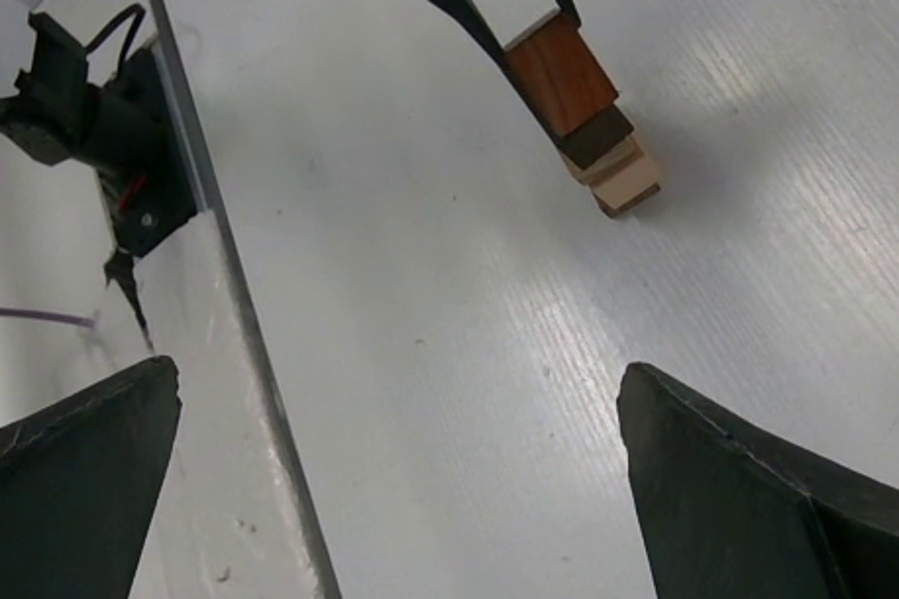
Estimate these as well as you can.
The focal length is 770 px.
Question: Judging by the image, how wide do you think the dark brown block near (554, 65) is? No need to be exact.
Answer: Around 3 centimeters, I'd say.

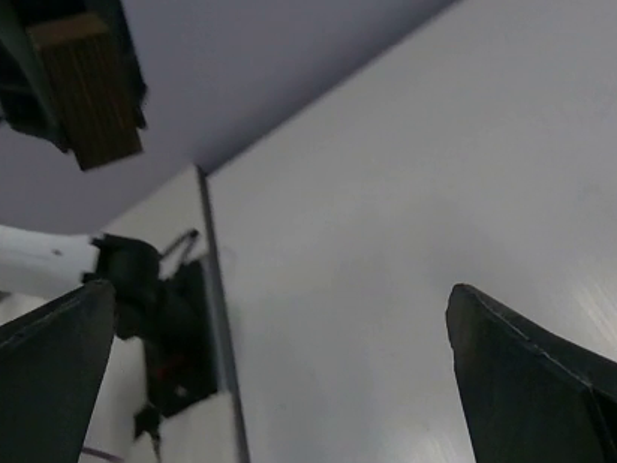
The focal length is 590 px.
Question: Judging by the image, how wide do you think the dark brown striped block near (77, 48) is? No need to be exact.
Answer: Around 3 centimeters, I'd say.

